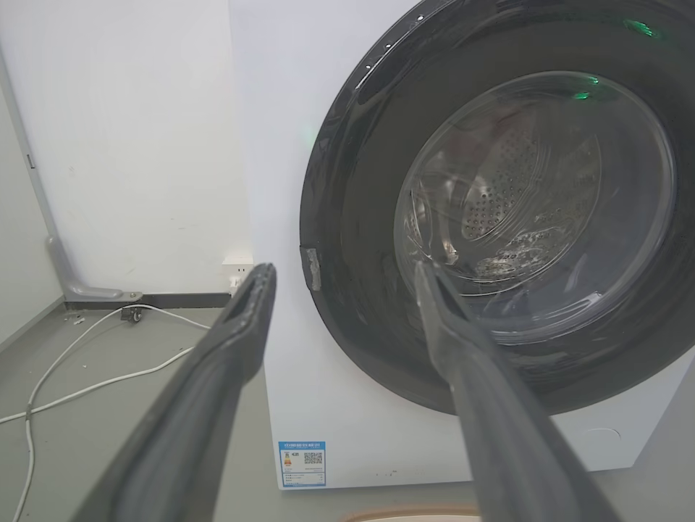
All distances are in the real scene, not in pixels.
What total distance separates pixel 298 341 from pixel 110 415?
611mm

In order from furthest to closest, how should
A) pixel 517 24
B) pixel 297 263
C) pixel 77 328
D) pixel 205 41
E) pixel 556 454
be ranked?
pixel 77 328 → pixel 205 41 → pixel 297 263 → pixel 517 24 → pixel 556 454

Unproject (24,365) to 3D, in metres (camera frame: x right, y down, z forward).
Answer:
(-0.835, 0.269, 0.908)

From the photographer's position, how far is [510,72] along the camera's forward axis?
11.82 inches

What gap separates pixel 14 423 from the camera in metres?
0.747

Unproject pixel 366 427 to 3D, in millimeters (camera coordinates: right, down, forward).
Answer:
(27, 238, 516)

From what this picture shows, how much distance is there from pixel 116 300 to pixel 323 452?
0.886 meters

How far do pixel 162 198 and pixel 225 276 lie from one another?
0.291 meters

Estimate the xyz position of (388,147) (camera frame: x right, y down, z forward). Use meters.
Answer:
(0.037, -0.103, 0.320)

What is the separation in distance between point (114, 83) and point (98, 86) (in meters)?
0.041

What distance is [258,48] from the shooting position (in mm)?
291

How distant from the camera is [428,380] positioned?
0.430 m

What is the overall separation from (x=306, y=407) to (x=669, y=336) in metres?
0.455

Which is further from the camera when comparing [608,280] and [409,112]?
[608,280]

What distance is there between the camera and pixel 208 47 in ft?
2.577

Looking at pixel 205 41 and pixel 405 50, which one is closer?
pixel 405 50

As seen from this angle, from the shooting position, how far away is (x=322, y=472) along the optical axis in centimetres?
56.8

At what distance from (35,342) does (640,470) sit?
1.451m

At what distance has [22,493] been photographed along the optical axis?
0.611 m

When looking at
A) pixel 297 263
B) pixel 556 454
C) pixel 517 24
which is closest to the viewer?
pixel 556 454

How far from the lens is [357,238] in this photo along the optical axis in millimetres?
357

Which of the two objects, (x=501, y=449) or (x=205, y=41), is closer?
(x=501, y=449)

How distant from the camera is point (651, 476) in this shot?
586mm
